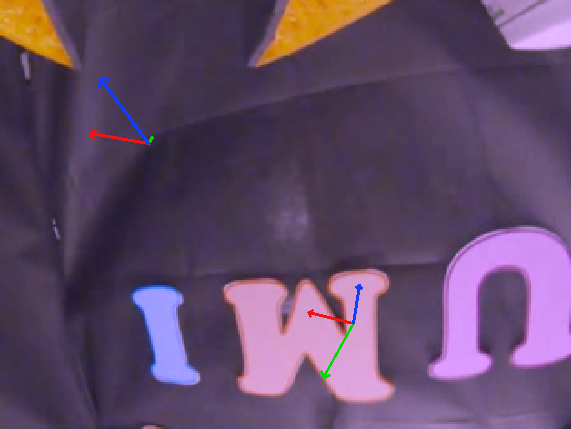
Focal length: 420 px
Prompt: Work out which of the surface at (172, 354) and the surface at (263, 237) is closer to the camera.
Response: surface at (263, 237)

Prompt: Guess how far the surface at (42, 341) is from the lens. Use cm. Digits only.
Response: 102

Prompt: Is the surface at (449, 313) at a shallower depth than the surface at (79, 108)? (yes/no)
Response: yes

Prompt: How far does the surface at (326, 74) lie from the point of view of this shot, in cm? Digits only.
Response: 71

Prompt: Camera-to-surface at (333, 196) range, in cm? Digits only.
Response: 75

